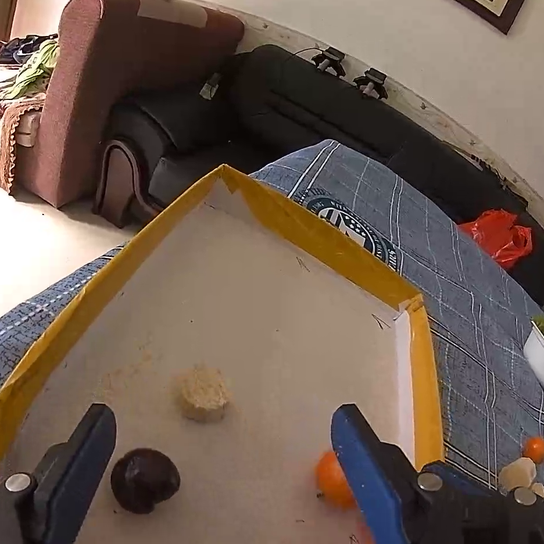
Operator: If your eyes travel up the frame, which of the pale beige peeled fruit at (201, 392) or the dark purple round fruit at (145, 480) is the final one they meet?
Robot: The pale beige peeled fruit.
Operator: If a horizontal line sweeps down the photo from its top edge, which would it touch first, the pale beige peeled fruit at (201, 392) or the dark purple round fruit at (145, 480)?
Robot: The pale beige peeled fruit.
